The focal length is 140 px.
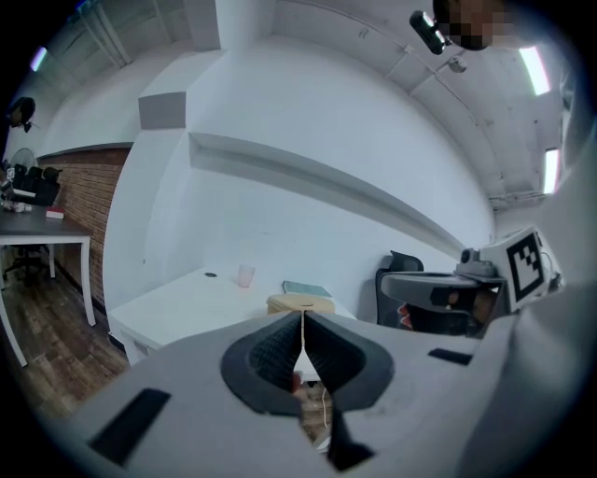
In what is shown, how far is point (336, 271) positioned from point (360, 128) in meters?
0.989

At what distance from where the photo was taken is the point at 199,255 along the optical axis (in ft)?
2.352

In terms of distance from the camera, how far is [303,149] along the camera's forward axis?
0.688 m

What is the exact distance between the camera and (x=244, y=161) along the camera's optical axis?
2.536ft

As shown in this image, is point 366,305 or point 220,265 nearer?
point 220,265

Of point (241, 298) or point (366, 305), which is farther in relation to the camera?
point (366, 305)

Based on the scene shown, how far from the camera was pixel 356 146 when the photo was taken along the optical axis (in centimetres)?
76.0

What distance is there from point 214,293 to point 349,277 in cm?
80.1

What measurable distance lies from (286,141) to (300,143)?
0.077 meters

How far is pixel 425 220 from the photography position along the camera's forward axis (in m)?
0.973

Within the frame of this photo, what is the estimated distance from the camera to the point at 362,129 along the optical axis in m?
0.777

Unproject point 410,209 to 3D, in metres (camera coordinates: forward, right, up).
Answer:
(0.896, 0.832, 0.215)

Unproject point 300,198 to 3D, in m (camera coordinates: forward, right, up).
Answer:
(0.845, 0.001, 0.243)

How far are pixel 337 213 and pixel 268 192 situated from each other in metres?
0.454

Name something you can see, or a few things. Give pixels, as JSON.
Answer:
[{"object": "round tan box", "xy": [298, 303]}]

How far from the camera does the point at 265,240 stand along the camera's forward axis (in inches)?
31.49

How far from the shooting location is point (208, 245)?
73.0 cm

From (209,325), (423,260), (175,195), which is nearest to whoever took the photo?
(209,325)
